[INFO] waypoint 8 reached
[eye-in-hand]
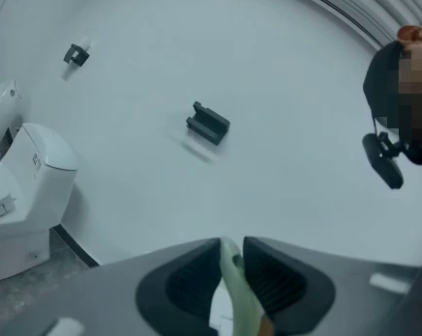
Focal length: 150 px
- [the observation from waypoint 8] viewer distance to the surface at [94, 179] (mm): 679
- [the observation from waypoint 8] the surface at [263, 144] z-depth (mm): 636
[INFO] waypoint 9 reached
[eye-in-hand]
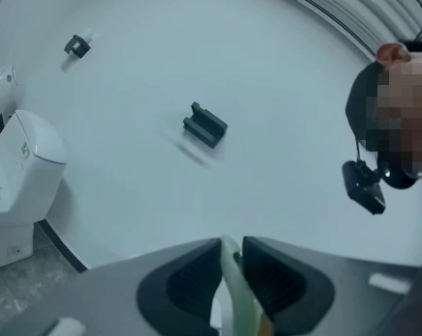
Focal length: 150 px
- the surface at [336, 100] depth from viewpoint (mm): 658
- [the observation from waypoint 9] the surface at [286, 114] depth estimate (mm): 649
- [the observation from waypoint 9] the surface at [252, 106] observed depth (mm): 653
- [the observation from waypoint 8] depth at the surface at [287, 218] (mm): 613
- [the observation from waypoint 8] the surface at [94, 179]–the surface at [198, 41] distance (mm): 948
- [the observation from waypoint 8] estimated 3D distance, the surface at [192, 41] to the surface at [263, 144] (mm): 713
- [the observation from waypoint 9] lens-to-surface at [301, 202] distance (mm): 615
